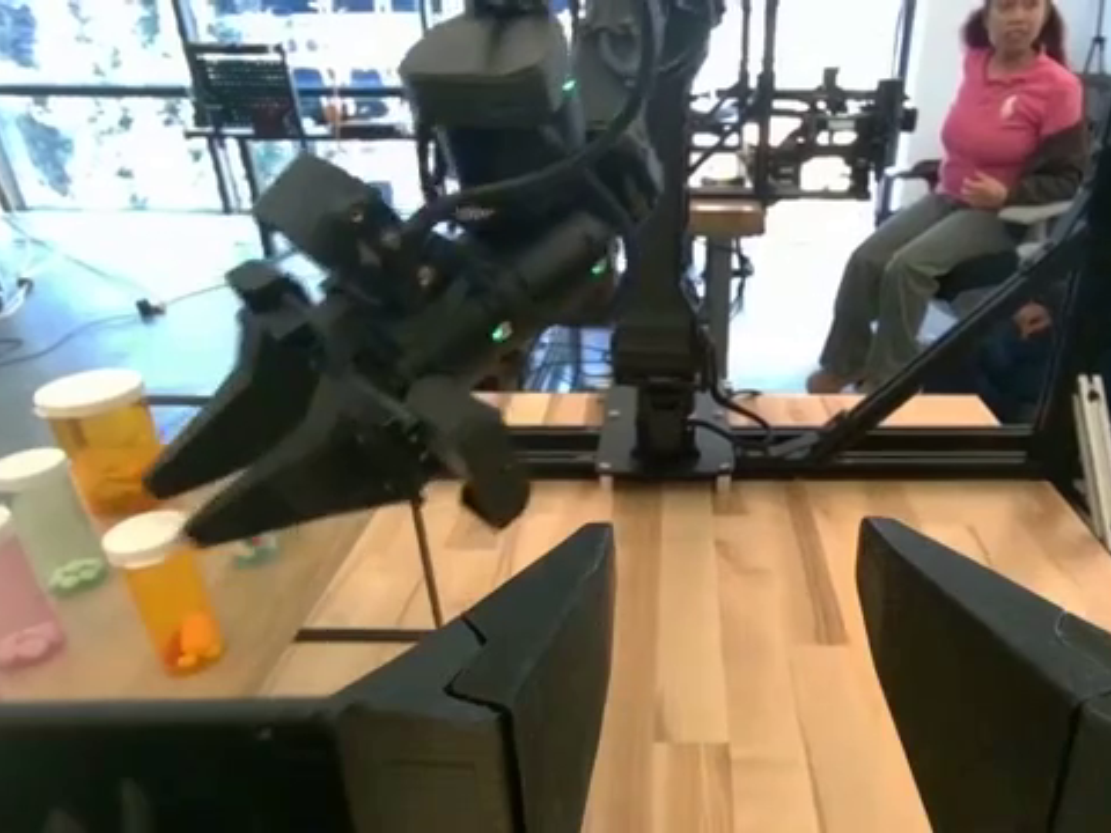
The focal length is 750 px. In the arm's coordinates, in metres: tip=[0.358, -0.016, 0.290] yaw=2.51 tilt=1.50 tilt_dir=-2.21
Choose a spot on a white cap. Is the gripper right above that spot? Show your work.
White cap: at (82, 394)
Where the gripper would land: below the picture
Error right in the picture ≈ -0.298 m
Error up in the picture ≈ 0.248 m
Picture right, in the arm's axes = (cos(yaw), sin(yaw)) = (cos(2.51), sin(2.51)) = (-0.807, 0.590)
Picture up, in the arm's axes = (-sin(yaw), cos(yaw)) = (-0.590, -0.807)
Move = error right * picture right + error up * picture up = -0.298 * (-0.807, 0.590) + 0.248 * (-0.590, -0.807) = (0.094, -0.376) m
Target = tip + move = (0.358, -0.016) + (0.094, -0.376) = (0.452, -0.392) m
Distance to move = sqrt(0.094^2 + (-0.376)^2) = 0.388 m
Lined up (within 0.02 m)? 0.388 >= 0.02, so no
